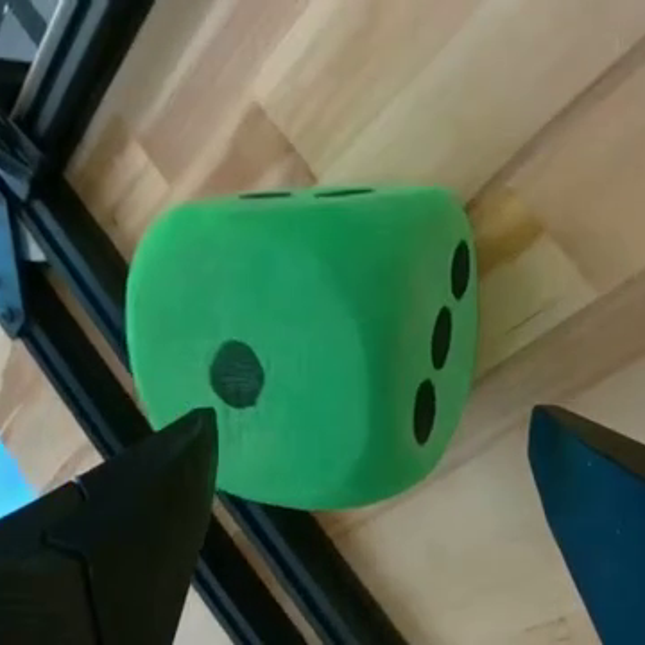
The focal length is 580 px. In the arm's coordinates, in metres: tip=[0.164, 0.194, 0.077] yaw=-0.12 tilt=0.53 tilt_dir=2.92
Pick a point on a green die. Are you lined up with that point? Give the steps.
Green die: at (305, 303)
Where the gripper would land: (437, 373)
Offset right in the picture ≈ -0.024 m
Offset up in the picture ≈ 0.017 m
Picture right, in the arm's axes = (cos(yaw), sin(yaw)) = (cos(-0.12), sin(-0.12)) = (0.993, -0.120)
Picture up, in the arm's axes = (-sin(yaw), cos(yaw)) = (0.120, 0.993)
Move = offset right * picture right + offset up * picture up = -0.024 * (0.993, -0.120) + 0.017 * (0.120, 0.993) = (-0.022, 0.020) m
Goal = tip + move = (0.164, 0.194) + (-0.022, 0.020) = (0.142, 0.214) m
Distance to move = sqrt((-0.022)^2 + 0.020^2) = 0.030 m
Lined up (within 0.02 m)? 0.030 >= 0.02, so no
